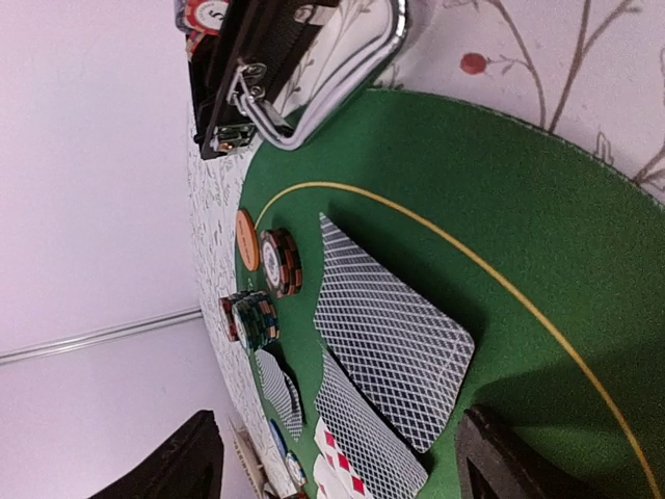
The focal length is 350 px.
* **farther from camera (pixel <174, 298> vs pixel <453, 73>):** Pixel <174, 298>
* **pixel <291, 106> distance to camera:** 16.4 centimetres
* **range to pixel <422, 321>:** 10.1 centimetres
